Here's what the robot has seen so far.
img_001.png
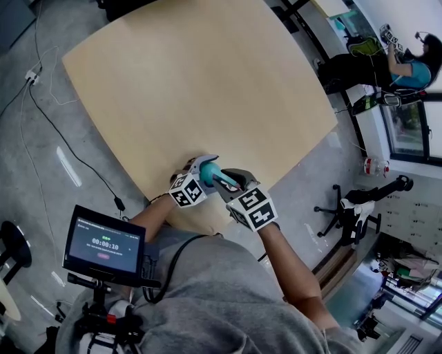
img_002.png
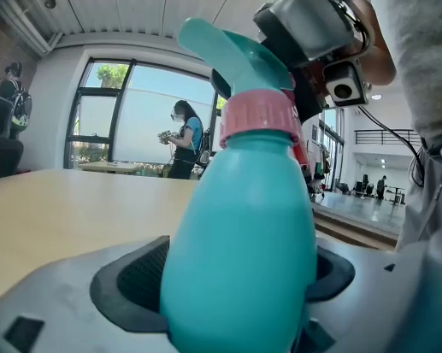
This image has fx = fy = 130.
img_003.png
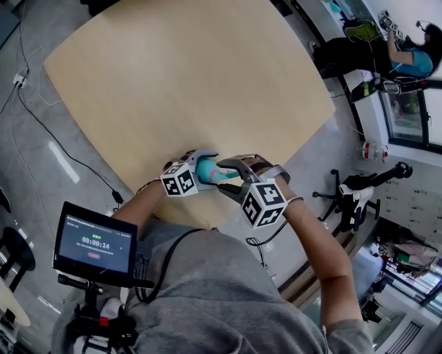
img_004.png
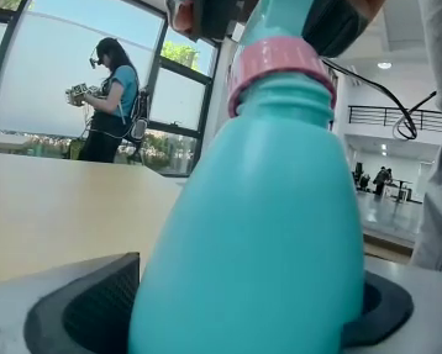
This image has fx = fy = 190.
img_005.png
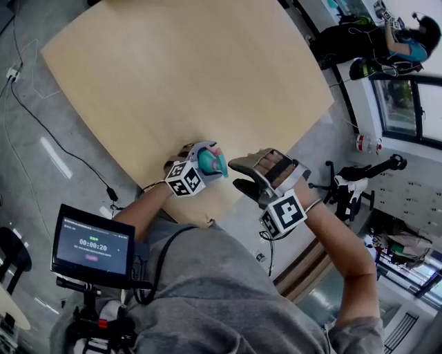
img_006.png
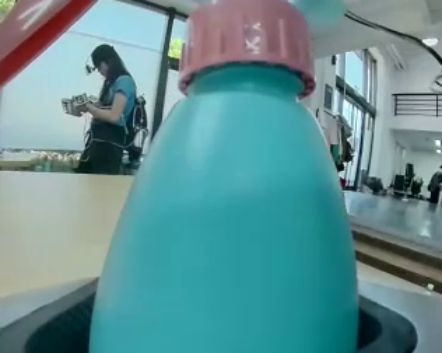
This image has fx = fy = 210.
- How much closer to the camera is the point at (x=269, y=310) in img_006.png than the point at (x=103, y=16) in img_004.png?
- 146 cm
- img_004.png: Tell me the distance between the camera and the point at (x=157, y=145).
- 244 cm
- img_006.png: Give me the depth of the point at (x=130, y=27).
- 196 cm
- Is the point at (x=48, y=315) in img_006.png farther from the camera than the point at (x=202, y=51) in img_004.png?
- Nope
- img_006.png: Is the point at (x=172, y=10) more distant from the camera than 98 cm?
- Yep
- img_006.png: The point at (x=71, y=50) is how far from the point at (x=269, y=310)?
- 260 cm
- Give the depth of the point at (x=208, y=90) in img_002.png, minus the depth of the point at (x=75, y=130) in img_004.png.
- 54 cm
